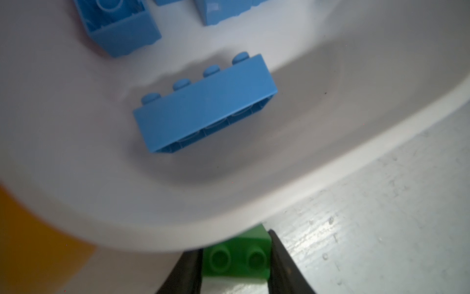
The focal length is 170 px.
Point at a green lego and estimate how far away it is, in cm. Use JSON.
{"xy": [250, 255], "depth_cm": 7.3}
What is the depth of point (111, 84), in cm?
9.2
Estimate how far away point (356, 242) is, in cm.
11.0
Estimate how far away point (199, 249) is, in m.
0.081
